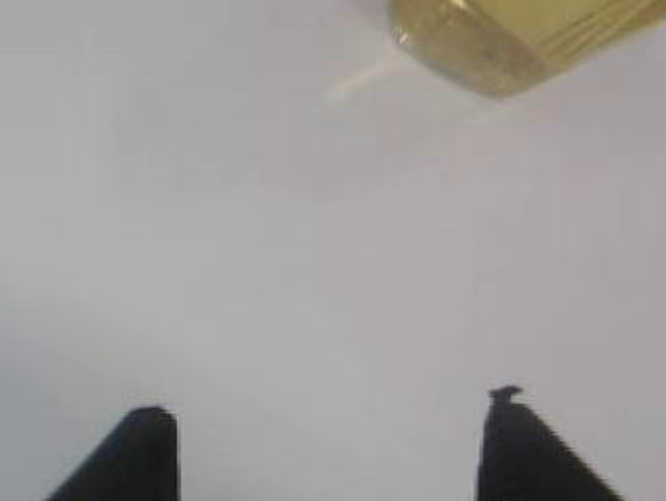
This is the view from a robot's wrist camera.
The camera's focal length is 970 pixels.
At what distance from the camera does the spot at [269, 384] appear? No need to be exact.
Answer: About 30cm
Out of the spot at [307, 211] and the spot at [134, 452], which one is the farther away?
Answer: The spot at [307, 211]
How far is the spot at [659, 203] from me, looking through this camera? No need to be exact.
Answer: About 35cm
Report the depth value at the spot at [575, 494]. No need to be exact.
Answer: About 10cm
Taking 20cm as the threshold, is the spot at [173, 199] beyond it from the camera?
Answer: Yes
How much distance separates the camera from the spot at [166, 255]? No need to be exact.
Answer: About 29cm
